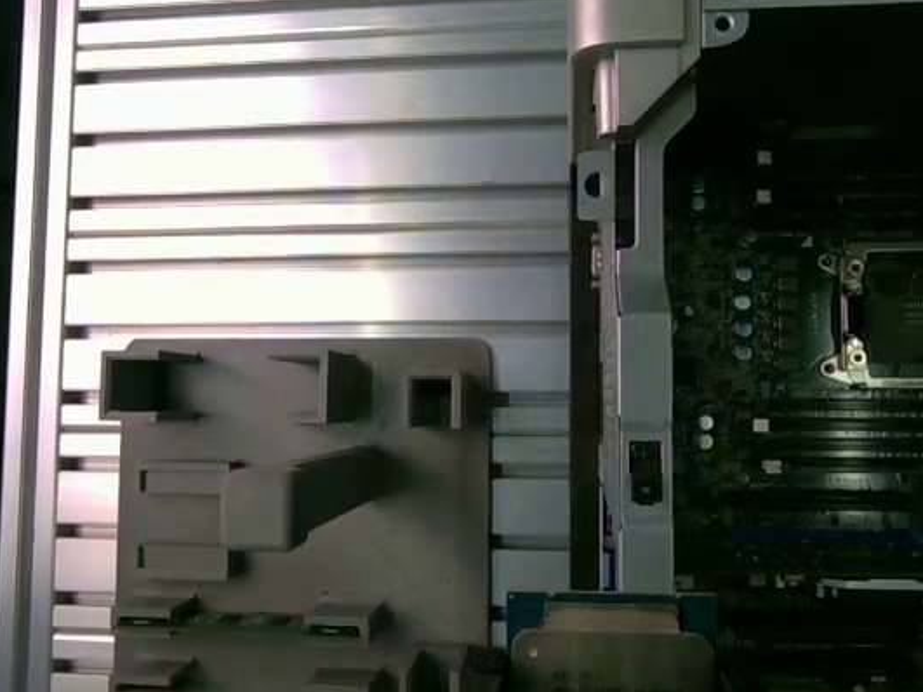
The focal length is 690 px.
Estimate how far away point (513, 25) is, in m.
0.391
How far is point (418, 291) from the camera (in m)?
0.391
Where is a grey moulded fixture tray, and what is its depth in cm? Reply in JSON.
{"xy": [303, 569], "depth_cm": 38.3}
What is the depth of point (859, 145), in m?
0.348
